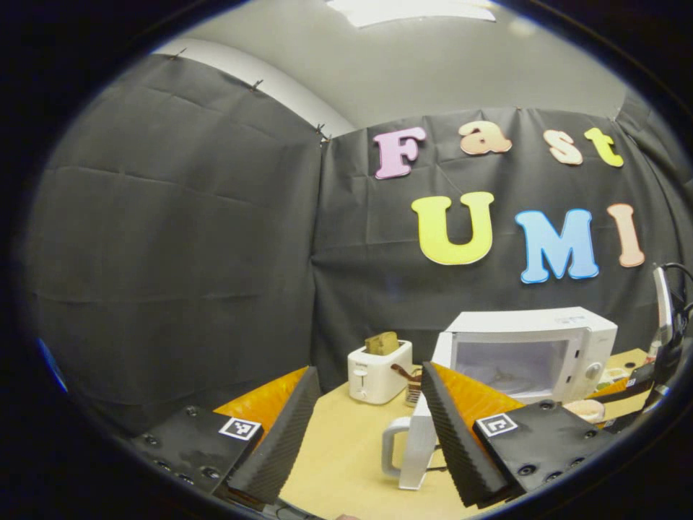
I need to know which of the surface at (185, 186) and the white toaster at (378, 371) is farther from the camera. the surface at (185, 186)
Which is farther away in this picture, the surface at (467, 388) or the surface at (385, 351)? the surface at (385, 351)
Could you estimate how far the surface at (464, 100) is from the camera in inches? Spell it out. sixty-eight inches
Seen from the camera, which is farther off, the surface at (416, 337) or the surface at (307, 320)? the surface at (307, 320)
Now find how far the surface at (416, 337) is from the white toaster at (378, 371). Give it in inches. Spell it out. fifteen inches
